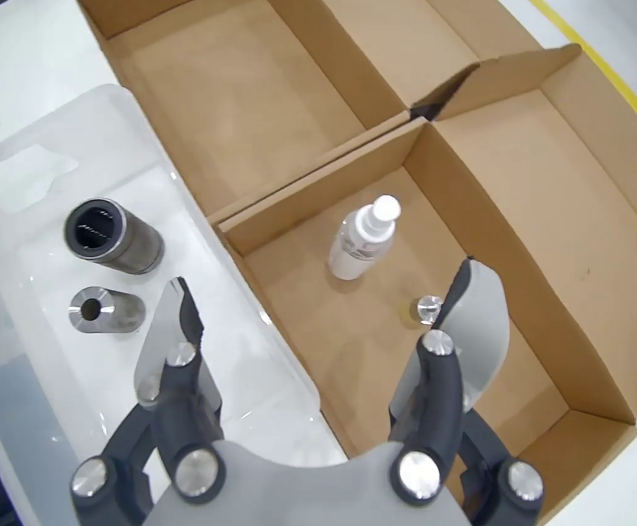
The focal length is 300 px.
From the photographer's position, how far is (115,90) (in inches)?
8.82

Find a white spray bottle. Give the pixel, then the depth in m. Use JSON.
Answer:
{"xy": [365, 240], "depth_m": 0.190}

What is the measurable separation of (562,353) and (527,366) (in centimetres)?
3.7

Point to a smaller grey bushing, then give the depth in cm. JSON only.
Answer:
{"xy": [105, 309], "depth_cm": 23.4}

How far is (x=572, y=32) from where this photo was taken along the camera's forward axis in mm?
1257

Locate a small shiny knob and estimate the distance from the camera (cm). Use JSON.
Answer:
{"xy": [427, 307], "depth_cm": 24.3}

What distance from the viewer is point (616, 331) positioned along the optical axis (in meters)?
0.238

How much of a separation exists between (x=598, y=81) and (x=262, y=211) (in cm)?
41.0

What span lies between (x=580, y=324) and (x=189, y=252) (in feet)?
1.183

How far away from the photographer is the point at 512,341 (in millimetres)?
291

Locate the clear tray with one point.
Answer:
(282,357)

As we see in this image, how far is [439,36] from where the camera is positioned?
0.358m

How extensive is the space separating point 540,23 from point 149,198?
1835 mm

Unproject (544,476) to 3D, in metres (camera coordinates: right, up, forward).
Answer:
(0.192, -0.180, 0.229)

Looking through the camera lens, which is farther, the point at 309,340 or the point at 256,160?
the point at 256,160

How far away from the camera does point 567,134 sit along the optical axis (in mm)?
322

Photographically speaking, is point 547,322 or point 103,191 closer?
point 547,322

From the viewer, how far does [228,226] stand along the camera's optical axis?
236 millimetres

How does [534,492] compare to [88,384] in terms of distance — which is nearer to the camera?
[534,492]

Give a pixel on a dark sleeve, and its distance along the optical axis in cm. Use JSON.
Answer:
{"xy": [115, 237], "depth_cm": 22.7}

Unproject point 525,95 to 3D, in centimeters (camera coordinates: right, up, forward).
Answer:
(23.5, 19.2, 32.3)

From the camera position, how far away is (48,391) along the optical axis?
10.41 inches
